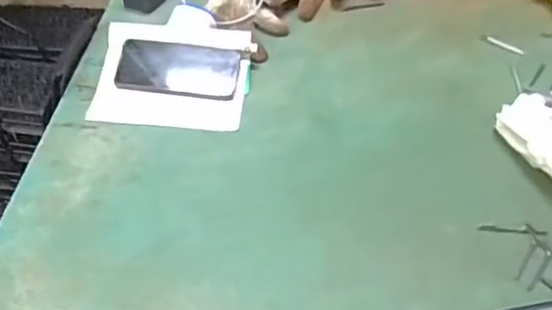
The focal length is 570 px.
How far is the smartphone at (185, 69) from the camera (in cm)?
76.5
